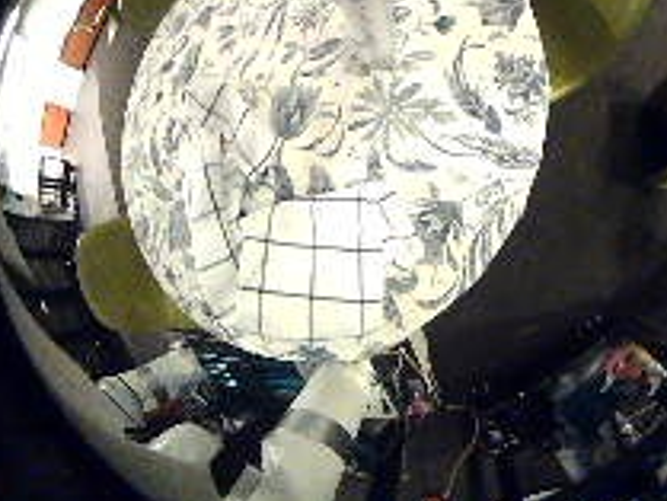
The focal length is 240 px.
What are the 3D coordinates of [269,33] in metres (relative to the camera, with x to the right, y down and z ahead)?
(-0.136, -0.328, 0.298)

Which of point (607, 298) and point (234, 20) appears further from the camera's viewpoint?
point (607, 298)

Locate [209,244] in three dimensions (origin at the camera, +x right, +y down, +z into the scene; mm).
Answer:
(-152, 2, 303)

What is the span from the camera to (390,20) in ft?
0.556

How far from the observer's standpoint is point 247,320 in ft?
0.950

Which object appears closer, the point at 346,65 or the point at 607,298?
the point at 346,65

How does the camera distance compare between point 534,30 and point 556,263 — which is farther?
point 556,263

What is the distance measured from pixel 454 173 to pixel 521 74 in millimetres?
158

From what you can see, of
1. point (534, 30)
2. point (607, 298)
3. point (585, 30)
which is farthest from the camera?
point (607, 298)

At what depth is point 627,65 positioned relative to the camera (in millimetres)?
352

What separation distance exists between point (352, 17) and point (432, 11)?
0.149 meters

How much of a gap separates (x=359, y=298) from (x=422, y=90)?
9.95 inches

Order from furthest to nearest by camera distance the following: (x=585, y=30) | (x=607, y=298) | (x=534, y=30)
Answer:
(x=607, y=298), (x=585, y=30), (x=534, y=30)

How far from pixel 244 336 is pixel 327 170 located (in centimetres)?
30.5

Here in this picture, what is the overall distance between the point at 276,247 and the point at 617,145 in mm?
1470

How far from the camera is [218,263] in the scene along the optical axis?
30.6 cm

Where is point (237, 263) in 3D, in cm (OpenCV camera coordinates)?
(-11.7, 2.1, 31.3)

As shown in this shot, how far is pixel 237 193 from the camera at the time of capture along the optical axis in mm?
349

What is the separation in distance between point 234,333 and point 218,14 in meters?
0.598

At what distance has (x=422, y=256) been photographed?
278mm

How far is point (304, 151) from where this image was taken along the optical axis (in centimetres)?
30.9

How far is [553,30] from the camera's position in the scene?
24.6 cm

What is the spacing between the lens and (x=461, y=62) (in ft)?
0.655
